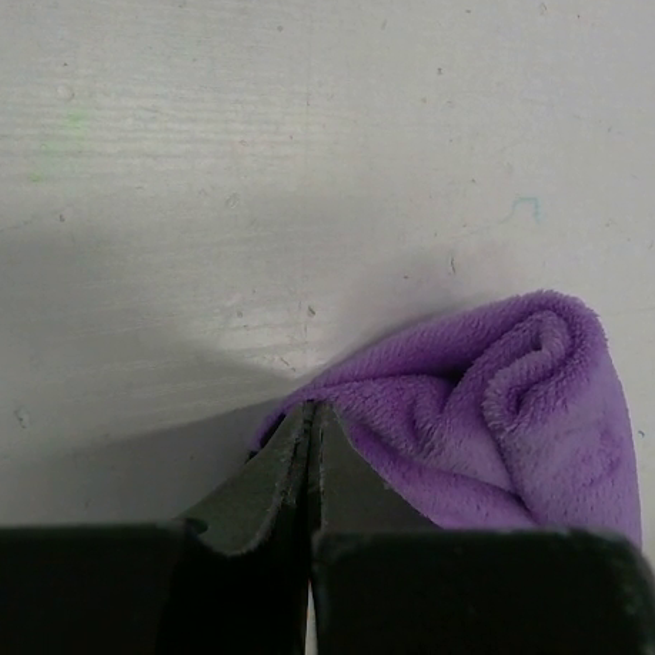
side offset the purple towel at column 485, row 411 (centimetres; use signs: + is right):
4.4
